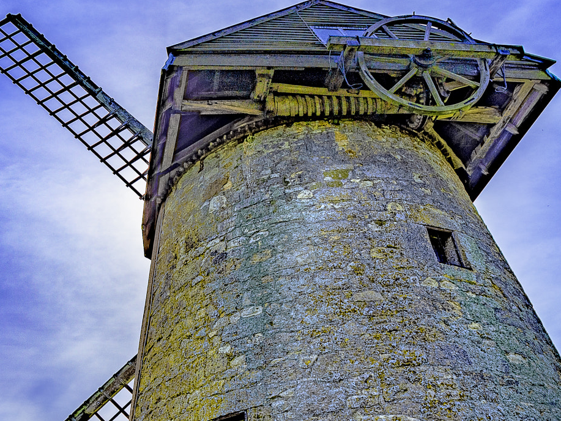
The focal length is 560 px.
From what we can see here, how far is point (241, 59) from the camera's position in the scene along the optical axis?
598 centimetres

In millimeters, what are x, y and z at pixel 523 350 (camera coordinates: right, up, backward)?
(1796, -1059, -4454)

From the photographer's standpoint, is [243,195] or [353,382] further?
[243,195]

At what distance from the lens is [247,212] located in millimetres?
5275

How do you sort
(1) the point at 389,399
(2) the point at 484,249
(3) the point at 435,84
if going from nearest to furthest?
1. (1) the point at 389,399
2. (2) the point at 484,249
3. (3) the point at 435,84

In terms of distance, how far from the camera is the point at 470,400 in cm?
384

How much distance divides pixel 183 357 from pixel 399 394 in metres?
1.75

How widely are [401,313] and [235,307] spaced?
1.27 m

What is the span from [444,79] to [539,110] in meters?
1.35

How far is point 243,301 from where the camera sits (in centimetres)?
454

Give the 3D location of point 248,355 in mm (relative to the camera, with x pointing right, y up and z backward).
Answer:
(-244, -1082, -4167)

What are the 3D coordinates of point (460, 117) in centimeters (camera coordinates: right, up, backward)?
(201, 104, -689)

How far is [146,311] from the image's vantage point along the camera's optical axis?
5.84m

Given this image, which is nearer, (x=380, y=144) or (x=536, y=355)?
(x=536, y=355)

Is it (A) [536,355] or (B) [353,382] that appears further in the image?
(A) [536,355]

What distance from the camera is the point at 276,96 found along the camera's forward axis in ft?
19.9

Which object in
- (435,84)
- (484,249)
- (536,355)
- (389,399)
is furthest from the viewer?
(435,84)

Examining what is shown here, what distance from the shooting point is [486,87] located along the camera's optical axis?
6260 millimetres

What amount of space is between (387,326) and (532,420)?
1.08 metres

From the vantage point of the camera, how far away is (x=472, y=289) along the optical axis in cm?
472

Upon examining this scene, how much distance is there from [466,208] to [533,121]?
6.07 feet

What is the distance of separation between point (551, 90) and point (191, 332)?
4.91m

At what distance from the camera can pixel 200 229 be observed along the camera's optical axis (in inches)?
218
